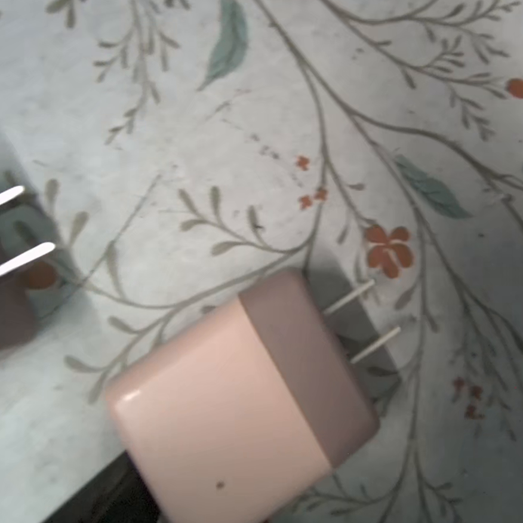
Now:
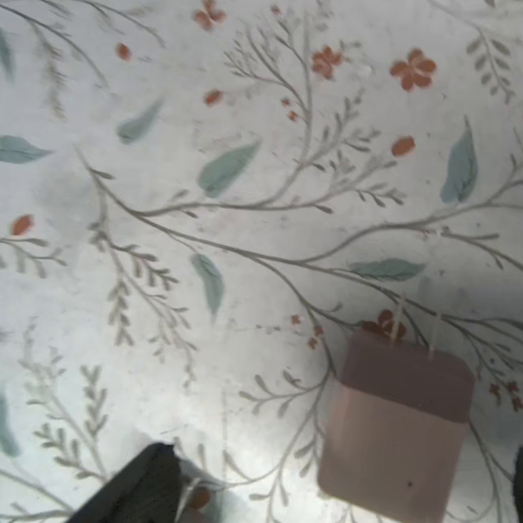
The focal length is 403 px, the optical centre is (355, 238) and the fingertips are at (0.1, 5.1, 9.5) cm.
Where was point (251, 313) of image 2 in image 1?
[255, 116]
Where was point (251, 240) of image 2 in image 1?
[309, 39]
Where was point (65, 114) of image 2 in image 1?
out of view
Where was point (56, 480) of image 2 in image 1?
out of view
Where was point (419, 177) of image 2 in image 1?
[516, 130]
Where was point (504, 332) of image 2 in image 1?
[500, 335]
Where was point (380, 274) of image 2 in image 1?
[422, 190]
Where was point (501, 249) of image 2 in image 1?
out of view
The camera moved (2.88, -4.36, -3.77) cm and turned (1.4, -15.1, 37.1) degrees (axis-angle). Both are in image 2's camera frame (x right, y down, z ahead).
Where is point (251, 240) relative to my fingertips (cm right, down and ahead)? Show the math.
In image 1: (309, 39)
Lens distortion: small
With the camera's turn undone = (309, 39) rotated by (-1.4, 15.1, -37.1) degrees = (305, 89)
Shift in y = 89 − 240 = -151 px
Pixels from centre = 89 − 238 = -149 px
Depth = (focal length × move down − pixels from centre × move ahead) ÷ shift = (403 × (-4.36) − (-149) × (-3.77)) ÷ (-151) = (-1757.08 − 561.73) ÷ (-151) = -2318.81 ÷ (-151) = 15.4 cm
Right of the camera = (x − centre x) × depth ÷ focal length = (251 − 355) × 15.4 ÷ 403 = -4.0 cm
Down from the camera = (y − centre y) × depth ÷ focal length = (240 − 238) × 15.4 ÷ 403 = 0.1 cm
Offset = (right, down, depth) − fingertips = (-4.0, 0.1, 15.4) − (0.1, 5.1, 9.5) = (-4.1, -5.0, 5.9) cm
If I closed now, would that point be between the fingertips? no
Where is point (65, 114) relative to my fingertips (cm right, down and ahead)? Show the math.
In image 1: out of view, so can't triangulate
Depth by eye ≈ 18.3 cm
Right of the camera ≈ -13.2 cm
Down from the camera ≈ -5.3 cm
Offset = (right, down, depth) − fingertips = (-13.2, -5.3, 18.3) − (0.1, 5.1, 9.5) = (-13.3, -10.4, 8.8) cm
If I closed now, would that point be between the fingertips? no
